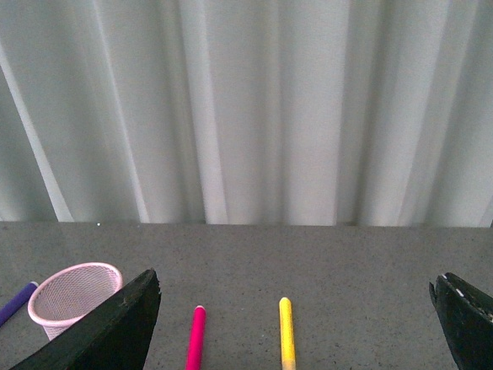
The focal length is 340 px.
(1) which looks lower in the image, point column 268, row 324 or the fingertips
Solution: Point column 268, row 324
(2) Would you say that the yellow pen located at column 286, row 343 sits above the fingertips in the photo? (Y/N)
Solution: N
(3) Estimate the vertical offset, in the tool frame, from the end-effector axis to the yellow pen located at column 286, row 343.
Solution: Down 27.2 cm
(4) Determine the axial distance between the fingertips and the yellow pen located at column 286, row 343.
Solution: 18.8 cm
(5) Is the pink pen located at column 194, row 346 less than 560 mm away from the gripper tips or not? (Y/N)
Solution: Y
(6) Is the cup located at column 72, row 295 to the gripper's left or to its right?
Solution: Left
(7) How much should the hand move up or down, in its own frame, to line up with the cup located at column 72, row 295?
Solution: Down 19.3 cm
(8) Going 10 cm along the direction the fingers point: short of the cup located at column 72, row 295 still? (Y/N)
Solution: Y
